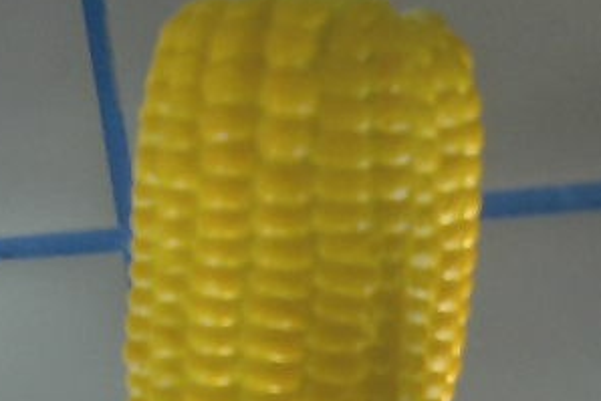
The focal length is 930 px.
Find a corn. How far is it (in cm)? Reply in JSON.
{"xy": [309, 142], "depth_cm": 12.6}
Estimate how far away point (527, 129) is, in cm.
31.5
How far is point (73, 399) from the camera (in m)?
0.381
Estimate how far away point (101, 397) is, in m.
0.377
